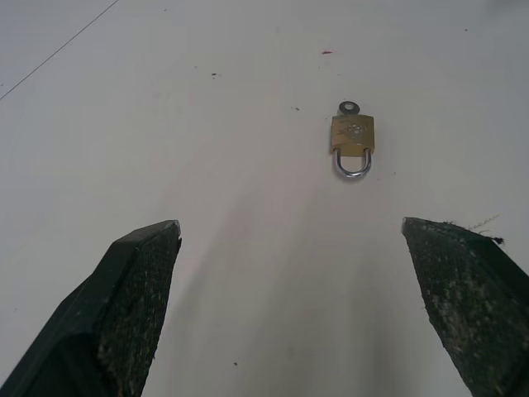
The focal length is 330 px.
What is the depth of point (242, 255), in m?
0.155
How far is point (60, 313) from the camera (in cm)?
6.1
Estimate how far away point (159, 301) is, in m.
0.084
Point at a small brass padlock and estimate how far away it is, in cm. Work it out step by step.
Position in the image: (351, 128)
Opposite edges: (331, 140), (374, 140)
Size in the image = 374 − 331 = 43 px
Actual size ≈ 2.2 cm
Depth = focal length × actual size ÷ size in the image = 330 × 2.2 ÷ 43 = 16.9 cm
